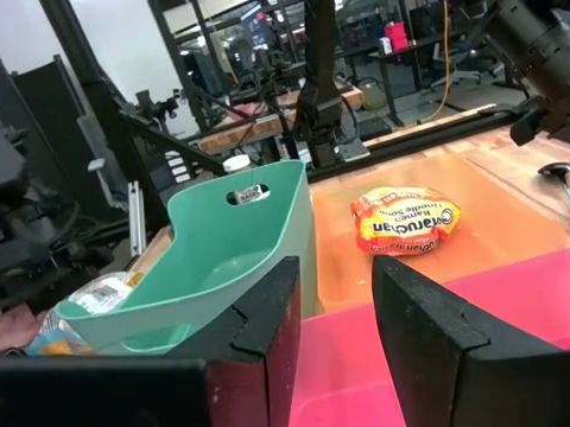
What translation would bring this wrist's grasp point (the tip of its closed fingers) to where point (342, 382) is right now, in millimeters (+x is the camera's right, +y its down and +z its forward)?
(27, 109, 181)

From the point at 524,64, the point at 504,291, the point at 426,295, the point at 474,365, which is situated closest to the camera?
the point at 474,365

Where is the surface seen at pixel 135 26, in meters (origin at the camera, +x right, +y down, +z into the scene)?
(-1.268, -1.599, 3.358)

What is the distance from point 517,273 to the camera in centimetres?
25.1

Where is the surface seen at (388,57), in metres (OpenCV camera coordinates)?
(1.029, -1.542, 3.743)

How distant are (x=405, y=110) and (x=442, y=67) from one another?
0.583 m

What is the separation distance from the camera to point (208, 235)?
50.6cm

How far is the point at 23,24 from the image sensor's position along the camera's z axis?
10.998 feet

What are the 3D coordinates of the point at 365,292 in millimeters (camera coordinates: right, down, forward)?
(84, 82, 396)

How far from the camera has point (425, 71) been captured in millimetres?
3757

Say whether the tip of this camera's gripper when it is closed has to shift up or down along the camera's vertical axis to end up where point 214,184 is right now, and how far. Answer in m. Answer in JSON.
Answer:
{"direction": "up", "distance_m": 0.055}

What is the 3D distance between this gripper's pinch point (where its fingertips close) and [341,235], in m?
0.423

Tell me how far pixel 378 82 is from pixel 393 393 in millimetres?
3954

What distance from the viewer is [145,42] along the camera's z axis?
3390mm

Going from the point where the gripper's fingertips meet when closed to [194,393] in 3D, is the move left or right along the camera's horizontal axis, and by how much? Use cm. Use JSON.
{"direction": "left", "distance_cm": 2.5}

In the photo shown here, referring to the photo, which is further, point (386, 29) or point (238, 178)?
point (386, 29)

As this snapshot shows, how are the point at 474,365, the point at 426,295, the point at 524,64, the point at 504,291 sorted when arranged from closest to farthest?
1. the point at 474,365
2. the point at 426,295
3. the point at 504,291
4. the point at 524,64

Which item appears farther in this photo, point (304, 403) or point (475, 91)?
point (475, 91)

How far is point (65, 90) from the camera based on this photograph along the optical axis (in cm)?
355.7

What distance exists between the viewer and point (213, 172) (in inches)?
31.68

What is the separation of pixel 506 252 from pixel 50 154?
3704 mm

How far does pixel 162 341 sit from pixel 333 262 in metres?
0.248

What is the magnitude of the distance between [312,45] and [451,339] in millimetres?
632

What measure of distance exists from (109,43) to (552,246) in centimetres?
386.1

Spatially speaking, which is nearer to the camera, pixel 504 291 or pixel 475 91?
pixel 504 291

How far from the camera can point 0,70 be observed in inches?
120.46

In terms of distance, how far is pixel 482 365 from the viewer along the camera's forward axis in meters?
0.053
